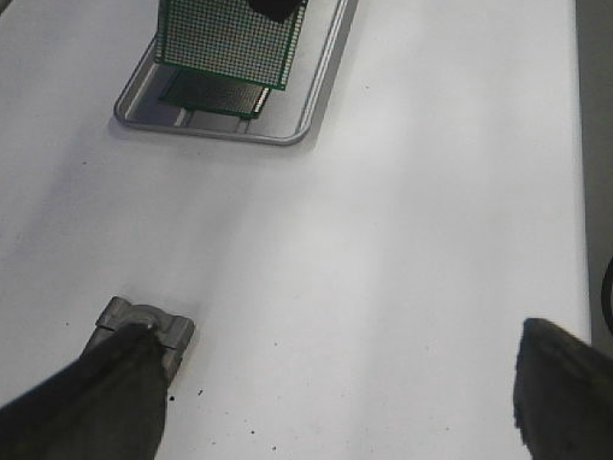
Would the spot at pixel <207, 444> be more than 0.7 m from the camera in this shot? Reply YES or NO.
NO
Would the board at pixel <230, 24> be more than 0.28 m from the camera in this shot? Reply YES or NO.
YES
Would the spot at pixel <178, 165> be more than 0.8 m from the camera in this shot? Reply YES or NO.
NO
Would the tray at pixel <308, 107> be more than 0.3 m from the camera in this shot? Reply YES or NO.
YES
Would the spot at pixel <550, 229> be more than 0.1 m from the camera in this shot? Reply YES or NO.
YES
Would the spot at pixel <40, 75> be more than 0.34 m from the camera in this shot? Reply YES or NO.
YES
